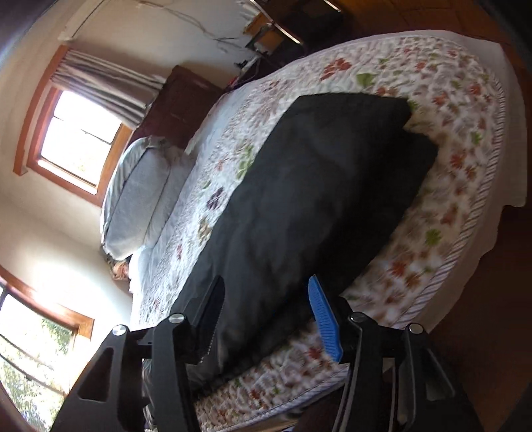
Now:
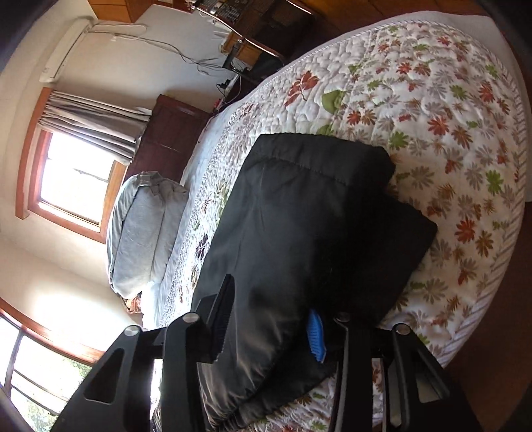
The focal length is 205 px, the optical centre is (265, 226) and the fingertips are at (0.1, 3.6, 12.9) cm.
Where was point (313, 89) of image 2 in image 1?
[347, 70]
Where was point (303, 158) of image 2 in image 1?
[350, 103]
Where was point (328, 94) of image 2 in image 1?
[361, 75]
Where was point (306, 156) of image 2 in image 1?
[353, 102]
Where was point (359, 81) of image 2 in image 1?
[386, 69]
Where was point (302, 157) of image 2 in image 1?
[350, 103]
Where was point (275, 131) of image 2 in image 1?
[315, 93]
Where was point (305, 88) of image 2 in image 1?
[340, 69]
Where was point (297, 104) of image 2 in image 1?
[332, 79]
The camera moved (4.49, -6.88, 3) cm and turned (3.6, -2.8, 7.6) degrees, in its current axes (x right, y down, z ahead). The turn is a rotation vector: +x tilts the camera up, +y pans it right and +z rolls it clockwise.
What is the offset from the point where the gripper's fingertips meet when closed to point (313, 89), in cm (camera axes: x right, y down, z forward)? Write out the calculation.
Same point in image 1: (347, 70)
Lens distortion: too large to triangulate
Estimated depth ≈ 20.5 cm
Right of the camera ≈ 5.8 cm
Down from the camera ≈ -16.8 cm
Offset = (right, down, depth) − fingertips = (5.8, -16.8, 20.5) − (0.1, 3.6, 12.9) = (5.7, -20.4, 7.6) cm
Between the fingers? no
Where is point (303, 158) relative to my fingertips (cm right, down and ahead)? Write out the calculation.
Same point in image 1: (350, 103)
Lens distortion: too large to triangulate
Estimated depth ≈ 14.0 cm
Right of the camera ≈ 2.7 cm
Down from the camera ≈ -4.9 cm
Offset = (right, down, depth) − fingertips = (2.7, -4.9, 14.0) − (0.1, 3.6, 12.9) = (2.6, -8.5, 1.1) cm
Between the fingers? no
